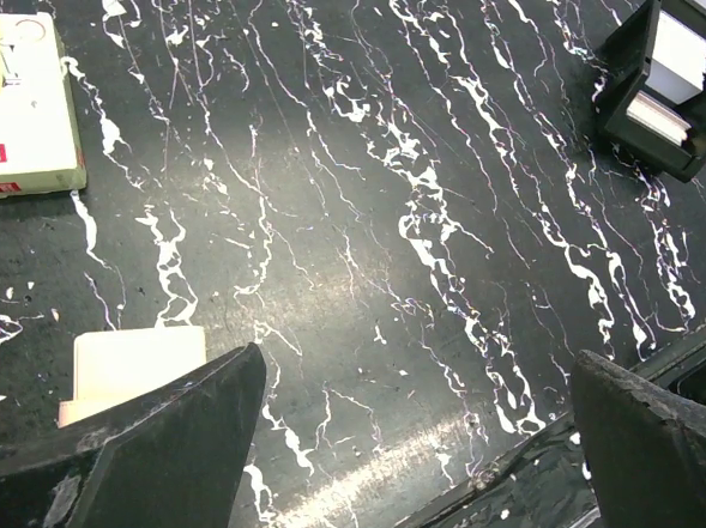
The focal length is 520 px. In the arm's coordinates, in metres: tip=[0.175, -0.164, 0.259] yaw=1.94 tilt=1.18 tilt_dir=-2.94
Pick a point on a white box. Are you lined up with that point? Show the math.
White box: pixel (25, 158)
Where the gripper would land if lowered straight down: (282, 403)
Gap right in the picture ≈ -0.169 m
Gap up in the picture ≈ 0.138 m
Picture right, in the arm's axes = (cos(yaw), sin(yaw)) = (cos(1.94), sin(1.94)) = (-0.361, 0.933)
Picture up, in the arm's axes = (-sin(yaw), cos(yaw)) = (-0.933, -0.361)
Move = gap right × picture right + gap up × picture up = -0.169 × (-0.361, 0.933) + 0.138 × (-0.933, -0.361) = (-0.068, -0.207) m
New position = tip + move = (0.175, -0.164) + (-0.068, -0.207) = (0.107, -0.371) m
Distance to move = √((-0.068)² + (-0.207)²) = 0.218 m
Lined up (within 0.02 m)? 0.218 ≥ 0.02, so no
